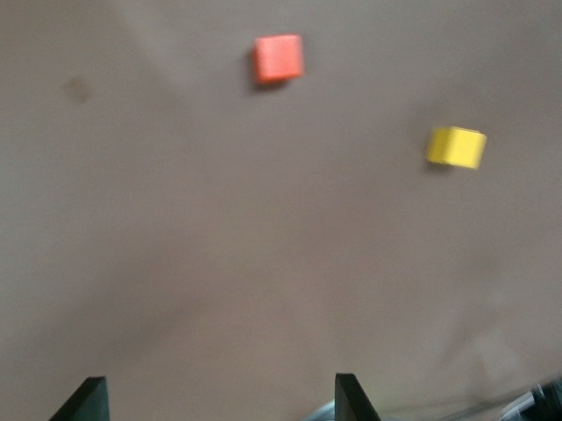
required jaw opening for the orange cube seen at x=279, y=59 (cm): 6.0
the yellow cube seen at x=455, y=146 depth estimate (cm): 55.3
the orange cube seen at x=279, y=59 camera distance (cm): 47.8
